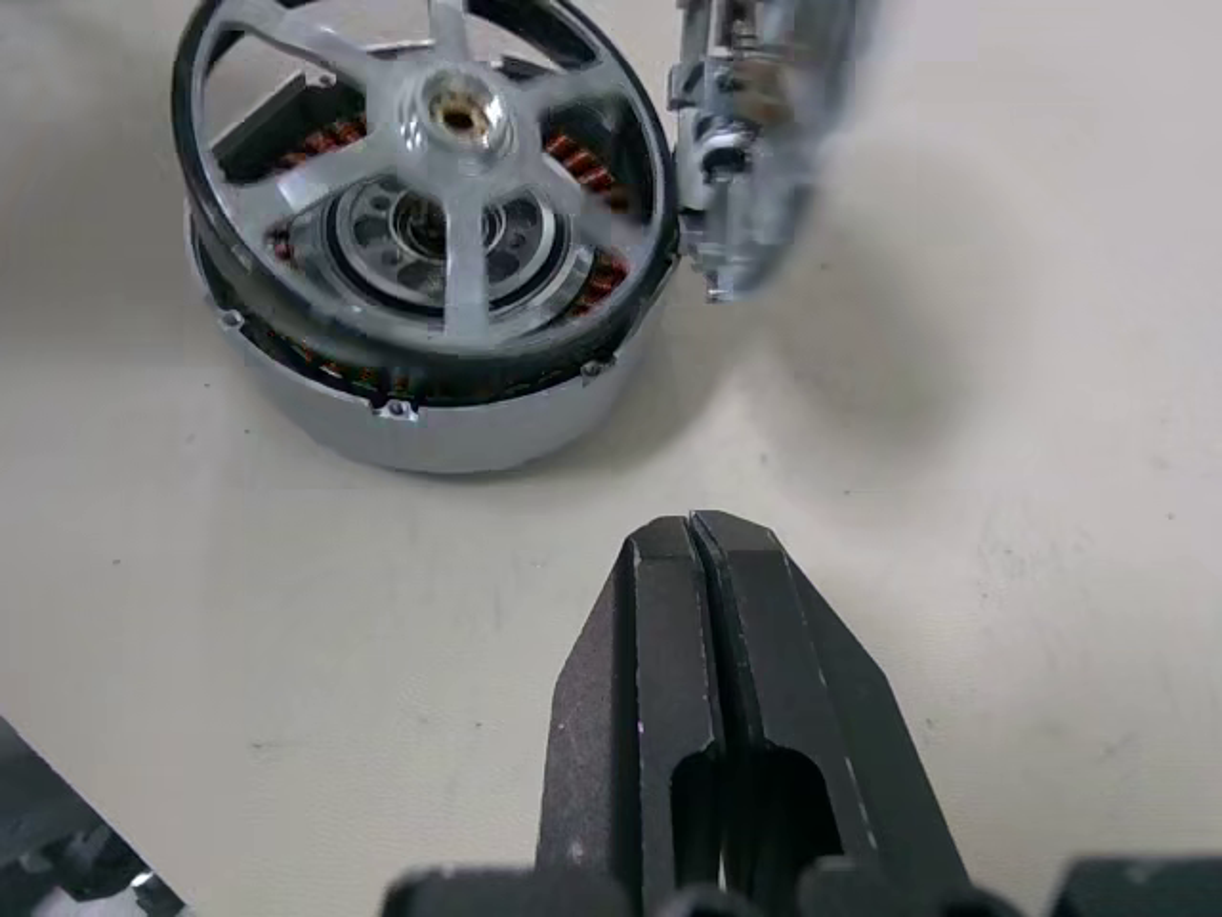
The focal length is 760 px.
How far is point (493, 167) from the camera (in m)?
0.13
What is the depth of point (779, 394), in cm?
17.5
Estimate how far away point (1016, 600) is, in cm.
15.9
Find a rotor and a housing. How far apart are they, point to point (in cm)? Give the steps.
Rotor: at (430, 153), depth ≈ 12.5 cm
Housing: at (451, 411), depth ≈ 13.0 cm
Difference in the image plane ≈ 4.3 cm
Depth difference = 13.0 - 12.5 = 0.5 cm
Straight-line distance = √(difference in the image plane² + depth difference²) = √(4.3² + 0.5²) = 4.3 cm
